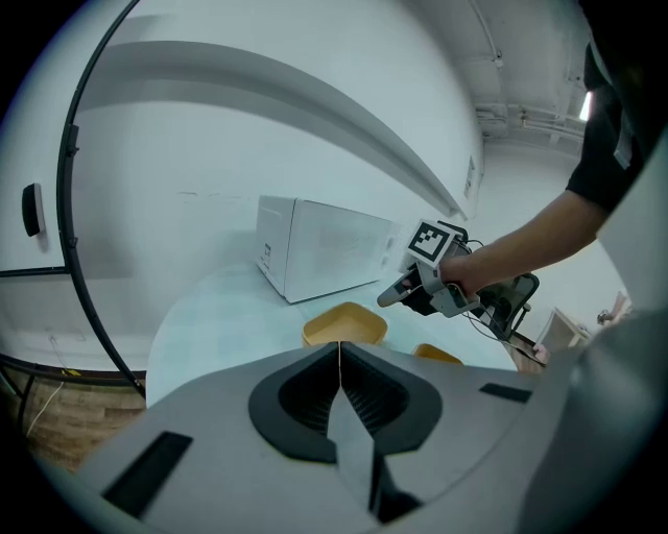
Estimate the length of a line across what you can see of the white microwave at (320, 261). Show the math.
Actual size: about 23.8 cm
Endpoints: (314, 297), (330, 205)
Apparent size = sqrt((330 - 314)^2 + (297 - 205)^2) = 93 px
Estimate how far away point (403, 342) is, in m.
0.34
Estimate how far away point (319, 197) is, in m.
0.74
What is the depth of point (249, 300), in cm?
36.5
